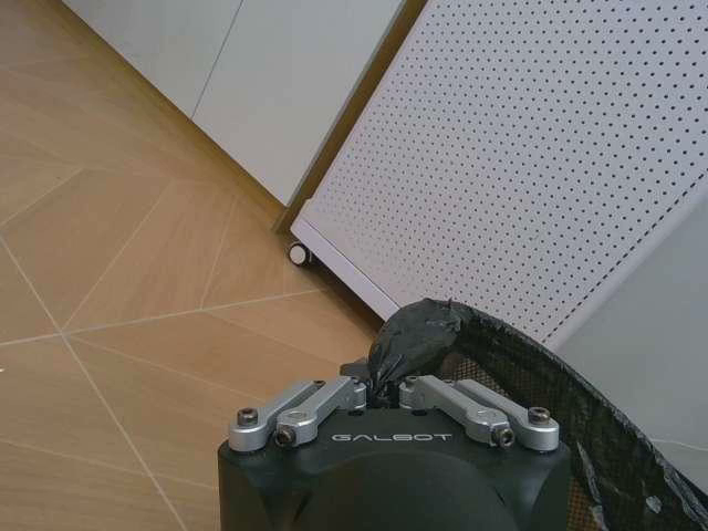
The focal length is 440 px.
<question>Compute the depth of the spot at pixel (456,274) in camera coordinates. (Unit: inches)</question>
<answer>~30.7 in</answer>
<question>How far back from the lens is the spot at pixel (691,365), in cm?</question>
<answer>~104.2 cm</answer>
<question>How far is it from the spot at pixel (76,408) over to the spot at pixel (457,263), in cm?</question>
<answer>~59.5 cm</answer>
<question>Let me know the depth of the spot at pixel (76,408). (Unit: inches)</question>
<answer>~17.5 in</answer>
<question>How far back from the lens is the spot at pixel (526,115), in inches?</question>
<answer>~27.8 in</answer>
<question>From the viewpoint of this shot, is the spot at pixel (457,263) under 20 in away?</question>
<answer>no</answer>
